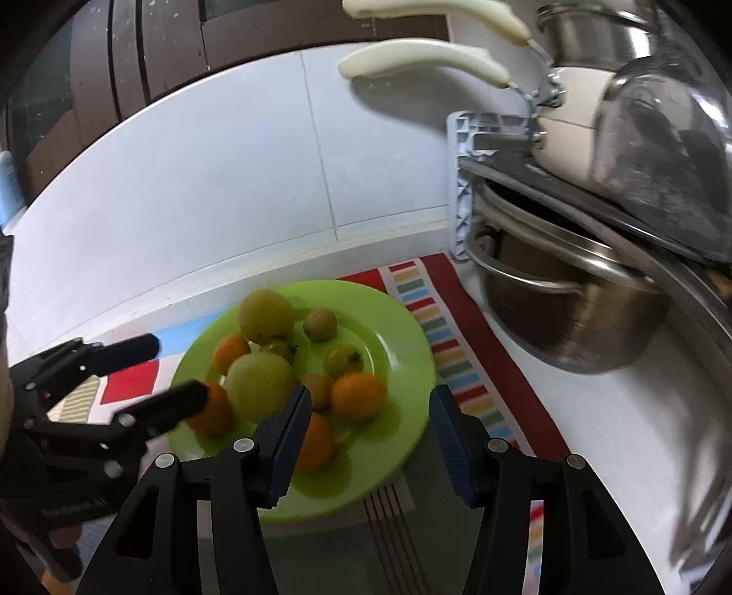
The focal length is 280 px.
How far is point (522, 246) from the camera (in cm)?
16.2
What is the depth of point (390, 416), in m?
0.170
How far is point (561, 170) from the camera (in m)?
0.136
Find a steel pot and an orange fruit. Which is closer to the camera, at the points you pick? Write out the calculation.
Steel pot: pixel (560, 290), depth ~ 12.8 cm
Orange fruit: pixel (359, 395), depth ~ 16.6 cm
Compare the depths: 12.8 < 16.6
Closer: steel pot
